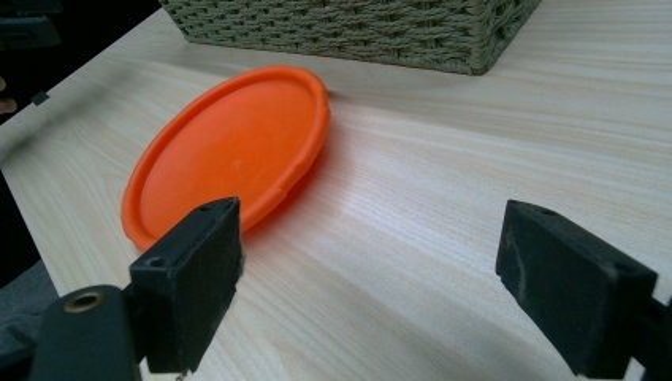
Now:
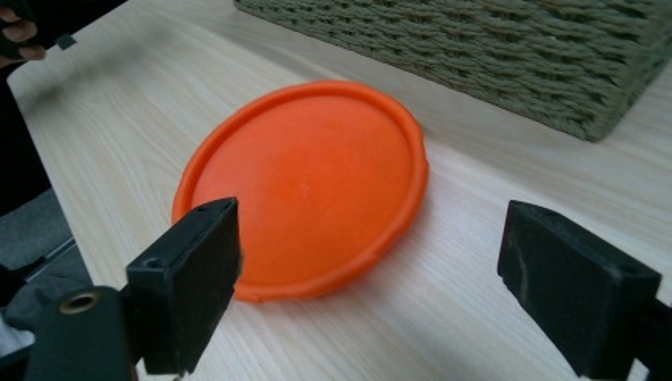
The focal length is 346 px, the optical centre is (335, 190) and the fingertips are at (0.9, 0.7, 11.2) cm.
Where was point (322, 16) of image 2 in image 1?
[252, 26]
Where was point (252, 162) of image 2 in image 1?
[194, 154]
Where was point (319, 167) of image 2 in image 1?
[250, 143]
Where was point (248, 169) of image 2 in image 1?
[190, 160]
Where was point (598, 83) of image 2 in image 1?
[460, 17]
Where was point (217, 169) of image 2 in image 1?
[164, 165]
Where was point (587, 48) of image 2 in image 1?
out of view
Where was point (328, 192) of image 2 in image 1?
[257, 161]
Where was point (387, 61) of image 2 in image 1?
[310, 52]
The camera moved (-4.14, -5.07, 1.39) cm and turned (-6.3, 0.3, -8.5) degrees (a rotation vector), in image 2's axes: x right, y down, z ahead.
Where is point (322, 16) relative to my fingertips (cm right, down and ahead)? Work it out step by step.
Same point in image 1: (252, 26)
Lens distortion: small
Corrected for the turn = (252, 26) rotated by (6.3, -0.3, 8.5) degrees = (274, -35)
Parallax in y = -35 - 16 = -51 px
Pixels from centre = -35 - 190 = -225 px
Depth = (focal length · move down - pixels from centre · move ahead) / parallax = (346 · (-5.07) - (-225) · 1.39) / (-51) = (-1754.22 - (-312.75)) / (-51) = -1441.47 / (-51) = 28.3 cm
Right of the camera = (x - centre x) · depth / focal length = (322 - 335) · 28.3 / 346 = -1.1 cm
Down from the camera = (y - centre y) · depth / focal length = (16 - 190) · 28.3 / 346 = -14.2 cm
From the fingertips = (right, down, depth) - fingertips = (-1.1, -14.2, 28.3) - (0.9, 0.7, 11.2) = (-2.0, -14.9, 17.1) cm
Between the fingers? no
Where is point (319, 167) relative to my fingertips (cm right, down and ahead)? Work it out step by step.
Same point in image 1: (250, 143)
Lens distortion: small
Corrected for the turn = (250, 143) rotated by (6.3, -0.3, 8.5) degrees = (257, 91)
Parallax in y = 91 - 167 = -76 px
Pixels from centre = 91 - 190 = -99 px
Depth = (focal length · move down - pixels from centre · move ahead) / parallax = (346 · (-5.07) - (-99) · 1.39) / (-76) = (-1754.22 - (-137.61)) / (-76) = -1616.61 / (-76) = 21.3 cm
Right of the camera = (x - centre x) · depth / focal length = (319 - 335) · 21.3 / 346 = -1.0 cm
Down from the camera = (y - centre y) · depth / focal length = (167 - 190) · 21.3 / 346 = -1.4 cm
From the fingertips = (right, down, depth) - fingertips = (-1.0, -1.4, 21.3) - (0.9, 0.7, 11.2) = (-1.9, -2.1, 10.1) cm
Between the fingers? no
